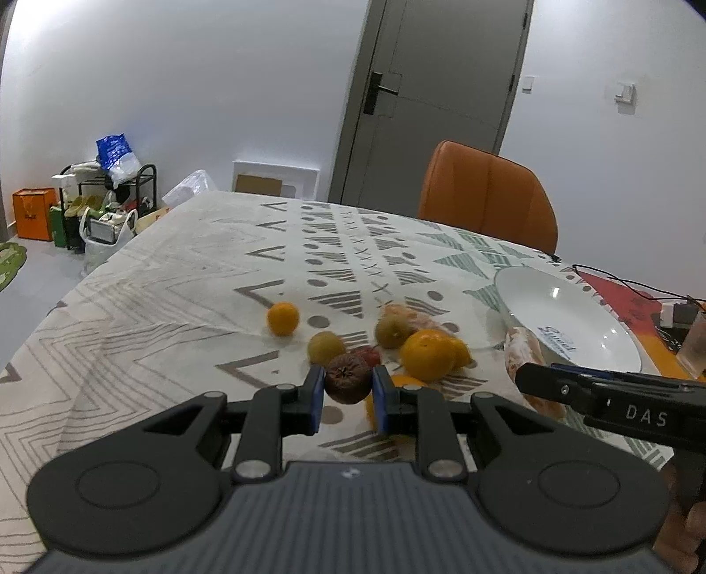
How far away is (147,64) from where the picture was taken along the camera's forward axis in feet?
3.90

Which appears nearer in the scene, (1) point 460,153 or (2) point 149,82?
(1) point 460,153

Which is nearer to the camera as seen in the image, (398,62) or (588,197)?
(588,197)

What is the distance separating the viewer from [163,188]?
1578 mm

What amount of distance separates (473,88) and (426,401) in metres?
1.88

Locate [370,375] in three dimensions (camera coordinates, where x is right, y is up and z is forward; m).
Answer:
(0.009, -0.034, 0.136)

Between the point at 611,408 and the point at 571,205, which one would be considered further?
the point at 571,205

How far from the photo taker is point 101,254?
126.4cm

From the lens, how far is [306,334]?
257 mm

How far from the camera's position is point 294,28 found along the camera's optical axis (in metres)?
1.22

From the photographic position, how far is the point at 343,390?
0.432ft

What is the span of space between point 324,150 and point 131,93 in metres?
1.19

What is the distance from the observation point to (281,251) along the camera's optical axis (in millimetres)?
360

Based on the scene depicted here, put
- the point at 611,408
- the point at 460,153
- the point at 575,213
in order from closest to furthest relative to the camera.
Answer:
the point at 611,408
the point at 460,153
the point at 575,213

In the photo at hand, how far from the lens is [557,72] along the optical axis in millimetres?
1057

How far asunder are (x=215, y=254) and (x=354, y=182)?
4.862 ft

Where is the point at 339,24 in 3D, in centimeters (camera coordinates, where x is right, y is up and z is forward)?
(-5.5, 134.6, 122.8)

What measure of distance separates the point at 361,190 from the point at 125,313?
161.9 centimetres

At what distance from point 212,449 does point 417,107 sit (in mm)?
1788

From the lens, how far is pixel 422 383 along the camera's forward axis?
0.22 meters

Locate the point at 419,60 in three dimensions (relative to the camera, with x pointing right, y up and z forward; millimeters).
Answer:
(357, 1208, 1349)

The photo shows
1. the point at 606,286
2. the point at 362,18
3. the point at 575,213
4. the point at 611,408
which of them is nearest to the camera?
the point at 611,408

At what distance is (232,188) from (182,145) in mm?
394
